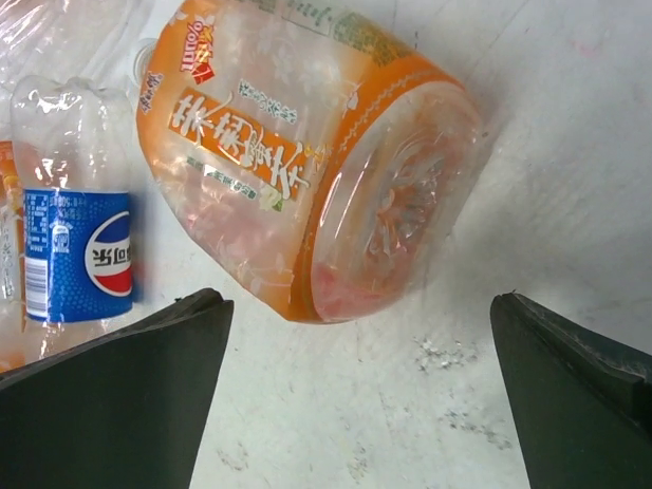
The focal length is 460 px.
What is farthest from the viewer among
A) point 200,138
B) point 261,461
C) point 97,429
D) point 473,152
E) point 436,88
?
point 261,461

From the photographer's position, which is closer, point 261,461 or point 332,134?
point 332,134

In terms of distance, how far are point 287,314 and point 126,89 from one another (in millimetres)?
208

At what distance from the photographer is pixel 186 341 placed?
119mm

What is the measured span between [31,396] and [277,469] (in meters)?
0.216

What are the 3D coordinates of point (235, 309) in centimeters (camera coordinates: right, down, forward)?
(-5.1, 3.7, 26.7)

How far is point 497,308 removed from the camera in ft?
0.475

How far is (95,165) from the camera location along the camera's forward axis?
0.916 ft

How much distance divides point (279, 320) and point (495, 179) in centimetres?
13.4

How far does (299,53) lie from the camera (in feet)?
0.545

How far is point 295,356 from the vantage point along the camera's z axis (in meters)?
0.244

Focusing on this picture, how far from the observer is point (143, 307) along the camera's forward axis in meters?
0.316

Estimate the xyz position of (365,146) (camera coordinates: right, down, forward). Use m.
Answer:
(0.012, -0.030, 0.141)

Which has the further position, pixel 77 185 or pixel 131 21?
pixel 131 21

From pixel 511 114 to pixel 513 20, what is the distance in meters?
0.036

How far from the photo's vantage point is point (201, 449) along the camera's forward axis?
294mm

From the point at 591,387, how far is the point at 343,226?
9.0cm

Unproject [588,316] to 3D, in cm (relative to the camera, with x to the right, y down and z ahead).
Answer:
(9.8, 2.7, 16.2)

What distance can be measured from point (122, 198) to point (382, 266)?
18.8cm

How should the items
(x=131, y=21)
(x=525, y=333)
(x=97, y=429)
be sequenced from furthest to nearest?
(x=131, y=21)
(x=525, y=333)
(x=97, y=429)

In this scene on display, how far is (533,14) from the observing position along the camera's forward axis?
16.6 centimetres

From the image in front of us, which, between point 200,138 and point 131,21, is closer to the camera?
point 200,138

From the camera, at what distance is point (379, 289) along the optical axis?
17.9 centimetres
